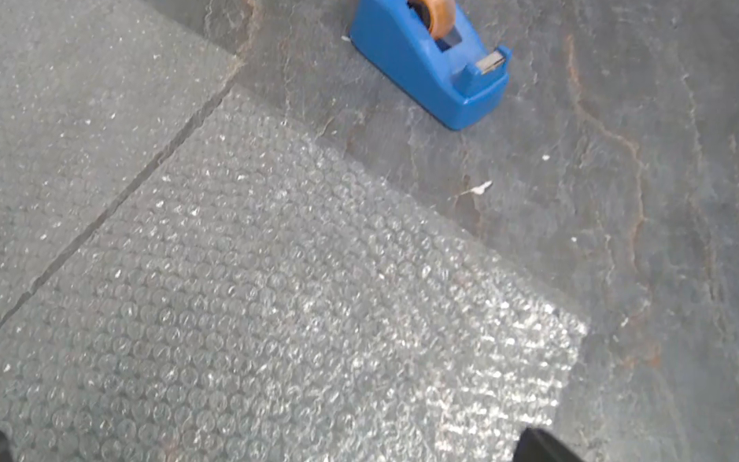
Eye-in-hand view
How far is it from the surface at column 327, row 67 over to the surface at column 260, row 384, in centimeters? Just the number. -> 21.9
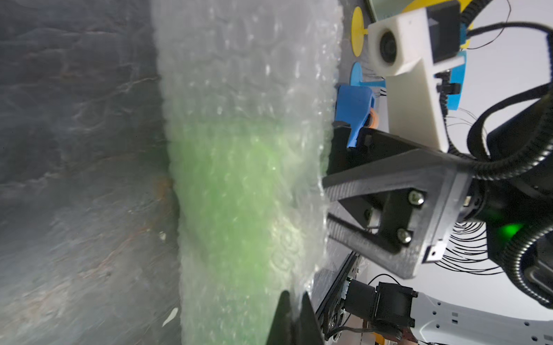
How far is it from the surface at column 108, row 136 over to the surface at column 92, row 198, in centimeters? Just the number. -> 2.8
